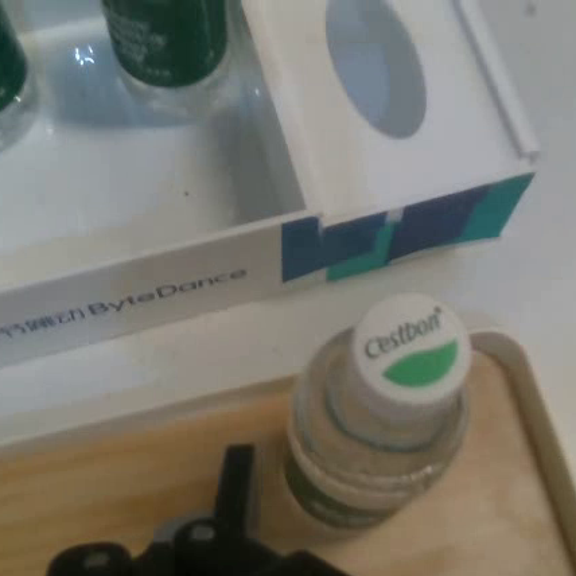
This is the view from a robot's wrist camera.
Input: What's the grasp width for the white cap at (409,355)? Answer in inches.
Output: About 1.3 inches, judging by the image.
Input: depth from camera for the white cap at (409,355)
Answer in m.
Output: 0.224 meters.
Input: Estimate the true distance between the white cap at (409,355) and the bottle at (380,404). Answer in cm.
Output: I get 1.6 centimeters.
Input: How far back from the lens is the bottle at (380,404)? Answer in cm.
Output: It's 22.8 centimeters away.
